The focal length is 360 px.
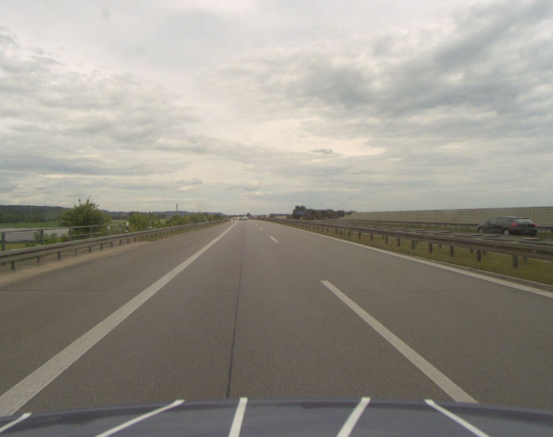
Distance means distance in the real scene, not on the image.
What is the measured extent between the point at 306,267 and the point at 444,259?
4.69 m

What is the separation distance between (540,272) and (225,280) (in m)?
7.60

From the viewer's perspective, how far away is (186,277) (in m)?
9.58

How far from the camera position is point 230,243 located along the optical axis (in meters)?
21.1

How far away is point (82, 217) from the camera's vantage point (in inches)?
887

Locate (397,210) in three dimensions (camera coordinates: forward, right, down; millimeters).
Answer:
(57992, 18299, -1258)

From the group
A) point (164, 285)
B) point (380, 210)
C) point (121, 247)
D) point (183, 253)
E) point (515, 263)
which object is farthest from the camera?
point (380, 210)

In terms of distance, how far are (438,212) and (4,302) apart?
1835 inches

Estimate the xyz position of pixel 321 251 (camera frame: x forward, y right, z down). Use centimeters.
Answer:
(1563, 182, 139)

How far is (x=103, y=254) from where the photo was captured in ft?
51.6

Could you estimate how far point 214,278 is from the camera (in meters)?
9.40

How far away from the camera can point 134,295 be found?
295 inches

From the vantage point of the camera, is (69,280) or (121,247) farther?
(121,247)

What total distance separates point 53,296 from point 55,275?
11.3 ft

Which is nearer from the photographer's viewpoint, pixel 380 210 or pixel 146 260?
pixel 146 260

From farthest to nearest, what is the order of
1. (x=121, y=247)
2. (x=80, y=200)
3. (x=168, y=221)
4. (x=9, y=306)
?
(x=168, y=221) > (x=80, y=200) > (x=121, y=247) > (x=9, y=306)

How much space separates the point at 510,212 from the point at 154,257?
32.2m

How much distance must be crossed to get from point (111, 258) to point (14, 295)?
7.11 m

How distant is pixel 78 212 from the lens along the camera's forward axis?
22944 mm

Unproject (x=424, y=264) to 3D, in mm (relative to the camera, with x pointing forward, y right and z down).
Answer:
(11162, 4299, 1375)

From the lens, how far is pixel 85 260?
13.5 metres

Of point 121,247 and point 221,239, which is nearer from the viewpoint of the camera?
point 121,247

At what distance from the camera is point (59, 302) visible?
22.8 ft
